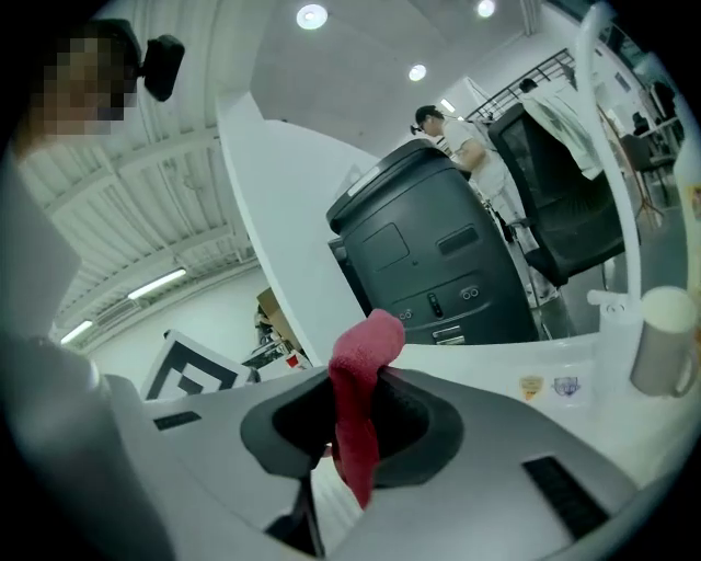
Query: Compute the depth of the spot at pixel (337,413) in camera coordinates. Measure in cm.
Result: About 8.8 cm
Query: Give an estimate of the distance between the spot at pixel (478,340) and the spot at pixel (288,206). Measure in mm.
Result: About 858 mm
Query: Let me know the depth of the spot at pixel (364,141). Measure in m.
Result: About 3.519 m
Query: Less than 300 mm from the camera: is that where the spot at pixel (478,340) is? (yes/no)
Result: No
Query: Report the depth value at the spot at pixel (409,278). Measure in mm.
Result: About 549 mm
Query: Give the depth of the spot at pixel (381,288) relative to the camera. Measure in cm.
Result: About 62.7 cm
